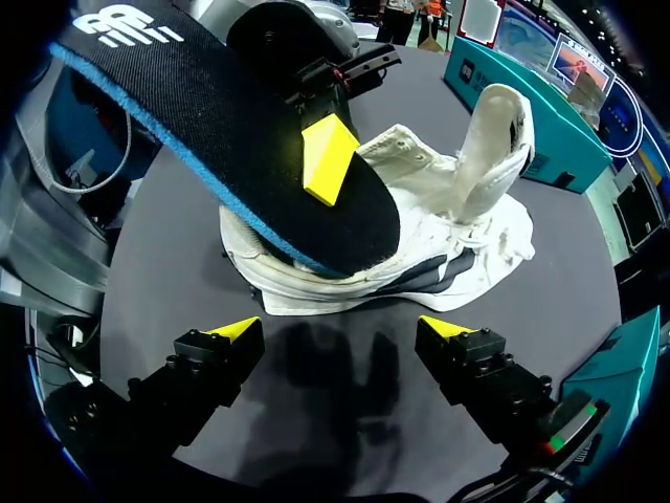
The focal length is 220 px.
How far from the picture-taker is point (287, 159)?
85mm

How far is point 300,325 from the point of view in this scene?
0.18 m

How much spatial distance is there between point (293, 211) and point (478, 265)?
0.15 m

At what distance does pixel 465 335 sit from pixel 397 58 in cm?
16.1

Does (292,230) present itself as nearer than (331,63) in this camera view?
Yes

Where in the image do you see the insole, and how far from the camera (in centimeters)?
(242,147), 6.6 centimeters

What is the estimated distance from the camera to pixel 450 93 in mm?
384

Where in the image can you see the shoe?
(419, 246)

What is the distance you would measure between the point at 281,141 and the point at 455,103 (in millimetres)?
467

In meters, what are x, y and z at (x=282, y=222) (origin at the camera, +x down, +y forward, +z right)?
(-0.006, 0.077, -0.020)

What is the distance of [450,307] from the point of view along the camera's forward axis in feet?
0.58

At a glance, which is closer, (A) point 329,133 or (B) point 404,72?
(A) point 329,133

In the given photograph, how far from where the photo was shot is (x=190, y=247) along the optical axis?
0.689 feet

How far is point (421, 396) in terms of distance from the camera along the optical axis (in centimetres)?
14.9

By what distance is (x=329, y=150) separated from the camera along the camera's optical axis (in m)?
0.09

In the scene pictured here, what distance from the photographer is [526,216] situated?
0.554 ft

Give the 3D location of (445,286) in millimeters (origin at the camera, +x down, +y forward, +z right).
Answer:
(35, 155, 81)

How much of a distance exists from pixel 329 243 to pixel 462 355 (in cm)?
7.3

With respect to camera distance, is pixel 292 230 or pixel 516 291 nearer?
pixel 292 230
